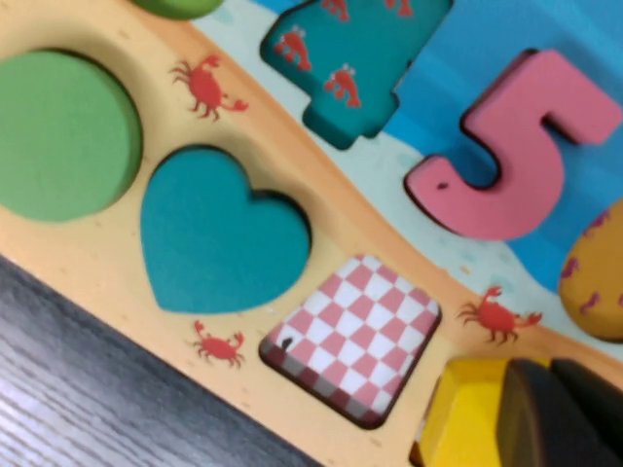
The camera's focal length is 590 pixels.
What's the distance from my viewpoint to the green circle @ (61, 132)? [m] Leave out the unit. 0.116
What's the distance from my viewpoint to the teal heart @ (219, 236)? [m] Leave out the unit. 0.120
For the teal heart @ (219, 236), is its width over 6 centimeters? no
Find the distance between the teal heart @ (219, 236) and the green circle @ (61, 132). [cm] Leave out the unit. 3.7
